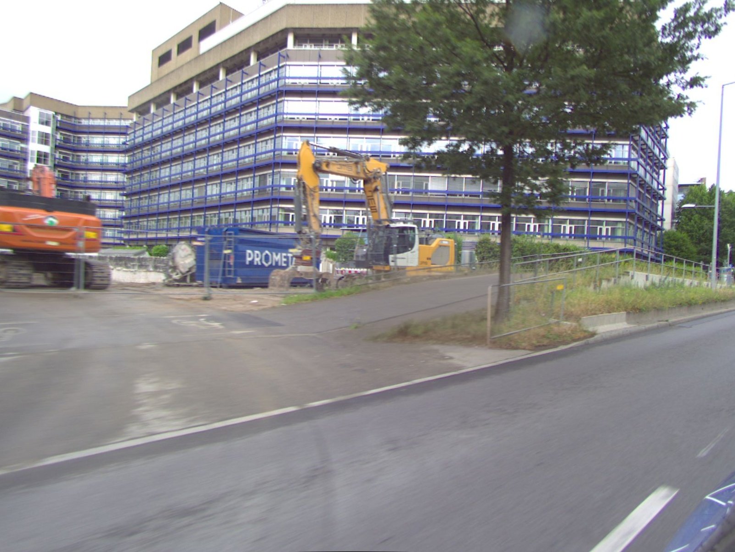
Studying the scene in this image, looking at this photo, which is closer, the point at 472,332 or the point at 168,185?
the point at 472,332

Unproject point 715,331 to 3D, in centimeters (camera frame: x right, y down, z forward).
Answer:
(918, 142, 1237)

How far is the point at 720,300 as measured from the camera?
70.0ft

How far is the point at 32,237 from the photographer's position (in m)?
13.2

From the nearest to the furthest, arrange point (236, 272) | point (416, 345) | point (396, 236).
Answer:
point (416, 345)
point (396, 236)
point (236, 272)

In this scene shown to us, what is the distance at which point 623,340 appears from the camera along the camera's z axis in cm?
1059

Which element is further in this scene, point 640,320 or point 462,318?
point 640,320

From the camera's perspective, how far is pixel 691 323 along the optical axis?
14.7m

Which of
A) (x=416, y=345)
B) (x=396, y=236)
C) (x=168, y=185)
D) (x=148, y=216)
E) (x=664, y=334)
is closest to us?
(x=416, y=345)

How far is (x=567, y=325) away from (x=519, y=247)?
499 inches

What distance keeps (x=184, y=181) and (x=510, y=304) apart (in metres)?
61.3

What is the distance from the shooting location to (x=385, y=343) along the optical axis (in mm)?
8870

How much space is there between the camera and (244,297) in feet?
48.7

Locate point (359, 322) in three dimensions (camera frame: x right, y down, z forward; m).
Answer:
(-0.18, 1.03, 10.42)

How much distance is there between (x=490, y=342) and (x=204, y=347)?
552cm

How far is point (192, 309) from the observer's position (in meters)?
11.3

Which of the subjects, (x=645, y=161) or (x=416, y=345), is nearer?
(x=416, y=345)

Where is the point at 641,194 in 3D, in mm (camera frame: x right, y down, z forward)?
(29479, -8431, 49907)

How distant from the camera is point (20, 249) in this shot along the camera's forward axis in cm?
1542

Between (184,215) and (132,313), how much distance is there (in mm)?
58550

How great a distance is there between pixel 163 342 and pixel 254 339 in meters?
1.57

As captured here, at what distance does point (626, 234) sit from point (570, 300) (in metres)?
39.7

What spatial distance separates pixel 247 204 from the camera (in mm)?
53670
